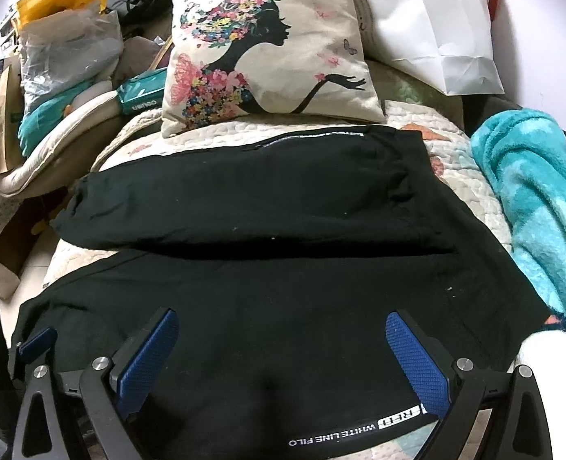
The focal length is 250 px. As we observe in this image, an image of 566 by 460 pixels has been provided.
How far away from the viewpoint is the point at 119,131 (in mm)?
434

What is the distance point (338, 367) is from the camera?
5.61 inches

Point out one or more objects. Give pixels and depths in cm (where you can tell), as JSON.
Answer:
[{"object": "white lettering", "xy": [351, 431], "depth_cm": 11.2}, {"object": "teal blanket", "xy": [547, 200]}, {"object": "white paper bag", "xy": [433, 25]}, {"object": "floral cushion", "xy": [270, 49], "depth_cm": 29.8}]

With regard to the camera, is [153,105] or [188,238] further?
[153,105]

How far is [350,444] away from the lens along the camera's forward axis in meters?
0.106

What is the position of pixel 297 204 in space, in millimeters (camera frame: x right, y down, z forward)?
(14, -23, 230)

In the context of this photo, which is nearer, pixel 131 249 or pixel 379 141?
pixel 131 249

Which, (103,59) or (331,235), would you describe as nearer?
(331,235)

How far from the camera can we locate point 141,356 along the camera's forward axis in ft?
0.231

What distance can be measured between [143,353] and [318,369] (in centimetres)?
11.2

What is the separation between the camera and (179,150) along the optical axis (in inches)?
13.50

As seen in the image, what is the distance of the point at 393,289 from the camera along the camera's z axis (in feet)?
0.568

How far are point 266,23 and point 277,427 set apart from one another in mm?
465

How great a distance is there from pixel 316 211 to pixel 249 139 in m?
0.180

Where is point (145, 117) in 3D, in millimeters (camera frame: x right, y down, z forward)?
(-278, -229, 417)

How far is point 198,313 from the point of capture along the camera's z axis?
0.571 feet

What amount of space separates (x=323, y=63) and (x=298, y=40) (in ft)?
0.177

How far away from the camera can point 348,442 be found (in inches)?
4.24
